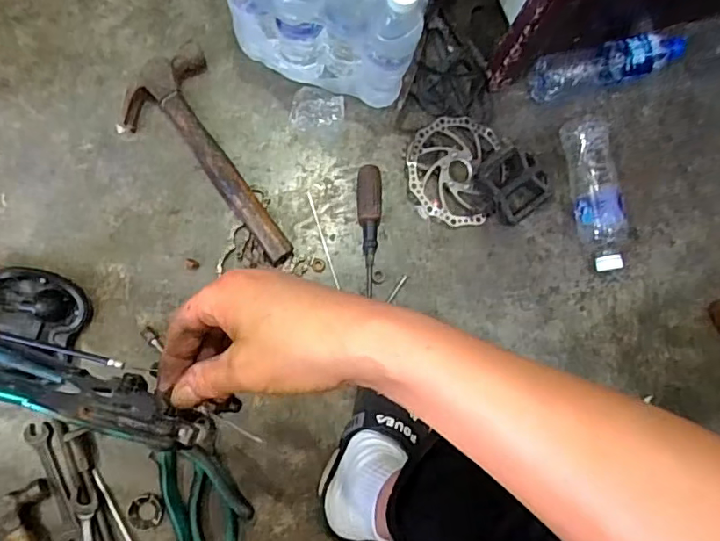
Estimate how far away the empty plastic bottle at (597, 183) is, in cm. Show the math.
Edge pixels: (581, 116), (610, 271)
True size ≈ 21.8 cm
Size in the image = √((610 - 581)² + (271 - 116)²) = 158 px
Focal length ≈ 540 px
Depth = focal length × true size / size in the image = 540 × 21.8 / 158 = 74.5 cm
